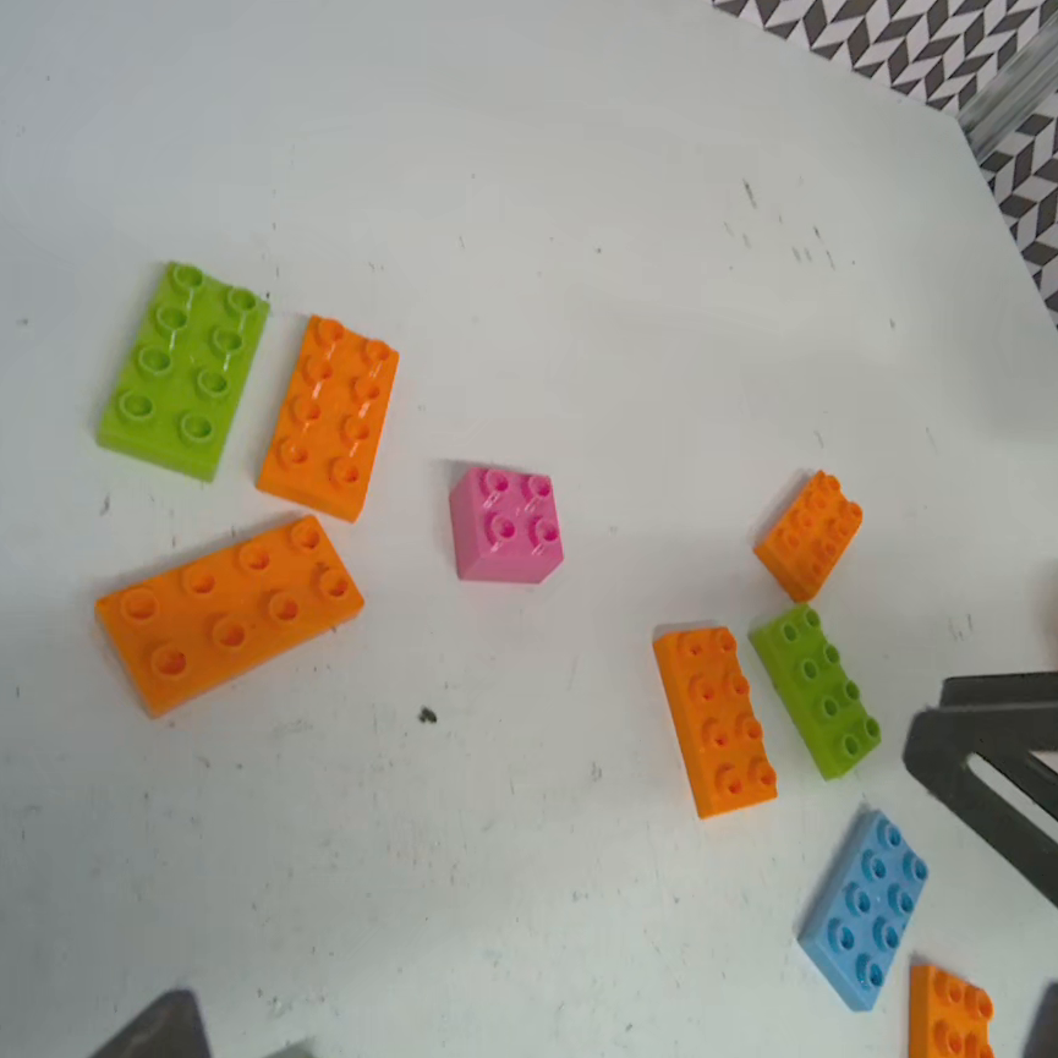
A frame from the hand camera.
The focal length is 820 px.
grip width for the blue brick at column 860, row 917 = 0.032 m
grip width for the pink brick at column 500, row 504 = 0.035 m
grip width for the orange brick at column 207, row 621 = 0.031 m
the blue brick at column 860, row 917 real-world length = 0.061 m
the blue brick at column 860, row 917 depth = 0.298 m
